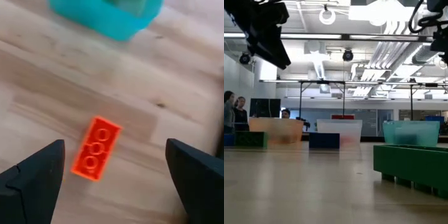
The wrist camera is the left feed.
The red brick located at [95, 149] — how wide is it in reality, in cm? 3.4 centimetres.
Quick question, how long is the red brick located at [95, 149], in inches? 2.6 inches.
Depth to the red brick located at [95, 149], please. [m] 0.219 metres.
